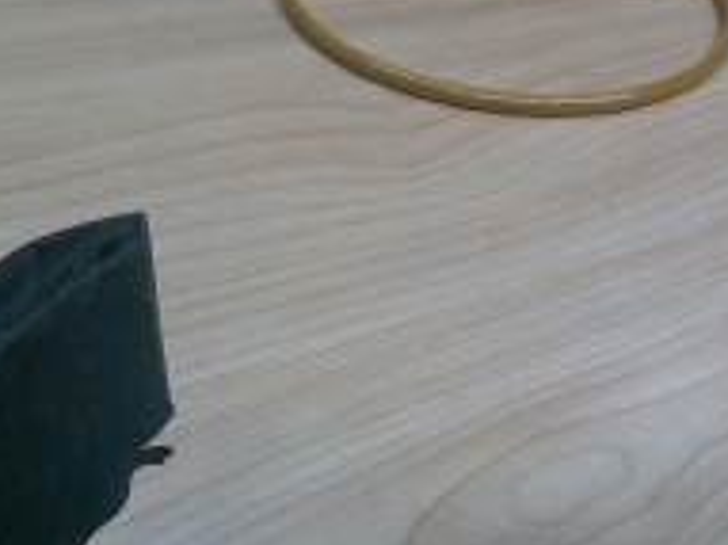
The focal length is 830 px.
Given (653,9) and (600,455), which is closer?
(600,455)

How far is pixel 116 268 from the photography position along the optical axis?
8.3 centimetres

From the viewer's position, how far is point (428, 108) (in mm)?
232

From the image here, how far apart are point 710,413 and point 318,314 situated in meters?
0.08

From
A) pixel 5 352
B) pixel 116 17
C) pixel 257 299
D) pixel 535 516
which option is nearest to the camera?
pixel 5 352

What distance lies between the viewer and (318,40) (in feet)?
0.82

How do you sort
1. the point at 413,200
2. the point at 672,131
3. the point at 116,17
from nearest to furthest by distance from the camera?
the point at 413,200 < the point at 672,131 < the point at 116,17

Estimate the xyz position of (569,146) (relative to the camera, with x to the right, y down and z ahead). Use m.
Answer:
(0.056, -0.034, 0.219)

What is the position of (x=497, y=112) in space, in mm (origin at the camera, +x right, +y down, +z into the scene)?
(38, -45, 230)

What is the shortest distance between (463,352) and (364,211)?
4.8 centimetres

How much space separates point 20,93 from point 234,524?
0.479 ft

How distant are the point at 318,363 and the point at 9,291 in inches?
3.84

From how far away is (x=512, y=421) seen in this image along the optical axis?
6.23 inches

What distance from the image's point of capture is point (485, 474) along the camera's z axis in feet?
0.49

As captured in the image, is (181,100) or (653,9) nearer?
(181,100)

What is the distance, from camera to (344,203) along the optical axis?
20.3 cm

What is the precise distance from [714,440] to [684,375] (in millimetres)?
16

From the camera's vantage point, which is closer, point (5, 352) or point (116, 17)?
point (5, 352)

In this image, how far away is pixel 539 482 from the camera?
5.87 inches

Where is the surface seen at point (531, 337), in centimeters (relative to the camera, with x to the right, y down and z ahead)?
(3.6, 1.4, 17.3)

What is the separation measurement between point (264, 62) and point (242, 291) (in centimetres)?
9.2

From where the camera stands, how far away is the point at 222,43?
255 millimetres

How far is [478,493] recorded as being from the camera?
14.8 centimetres
